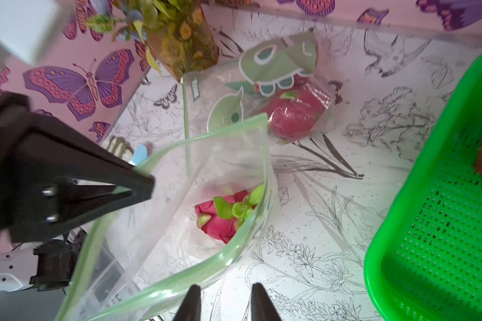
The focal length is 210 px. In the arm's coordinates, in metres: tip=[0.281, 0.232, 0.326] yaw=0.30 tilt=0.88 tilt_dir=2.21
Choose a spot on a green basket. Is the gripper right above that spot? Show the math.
Green basket: at (444, 259)
Where the gripper would land: (289, 270)
Gap right in the image ≈ 0.218 m
Gap up in the image ≈ 0.019 m
Image right, in the arm's axes = (cos(yaw), sin(yaw)) = (cos(0.30), sin(0.30)) = (0.955, 0.296)
Image up, in the arm's axes = (-sin(yaw), cos(yaw)) = (-0.296, 0.955)
Move = gap right * image right + gap up * image up = 0.218 * (0.955, 0.296) + 0.019 * (-0.296, 0.955) = (0.203, 0.083) m
Goal = tip + move = (0.281, 0.232) + (0.203, 0.083) = (0.484, 0.315) m
Length of the move = sqrt(0.203^2 + 0.083^2) = 0.219 m
Lined up (within 0.02 m)? 0.219 >= 0.02, so no
